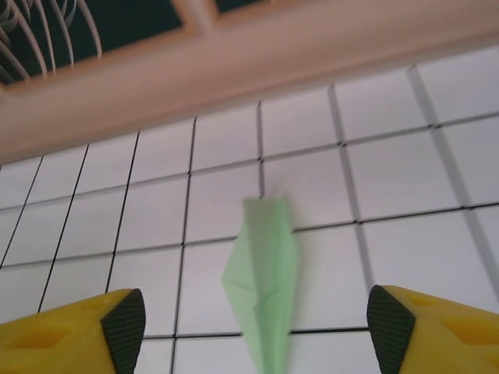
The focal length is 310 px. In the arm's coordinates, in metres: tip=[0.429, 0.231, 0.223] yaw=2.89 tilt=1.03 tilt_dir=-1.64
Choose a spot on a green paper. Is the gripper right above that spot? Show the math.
Green paper: at (259, 278)
Spot straight below the gripper: (331, 349)
Offset right in the picture ~ -0.064 m
Offset up in the picture ~ 0.068 m
Picture right, in the arm's axes = (cos(yaw), sin(yaw)) = (cos(2.89), sin(2.89)) = (-0.969, 0.249)
Picture up, in the arm's axes = (-sin(yaw), cos(yaw)) = (-0.249, -0.969)
Move = offset right * picture right + offset up * picture up = -0.064 * (-0.969, 0.249) + 0.068 * (-0.249, -0.969) = (0.045, -0.082) m
Goal = tip + move = (0.429, 0.231) + (0.045, -0.082) = (0.474, 0.149) m
Length of the move = sqrt(0.045**2 + (-0.082)**2) = 0.094 m
Lined up (within 0.02 m)? 0.094 >= 0.02, so no
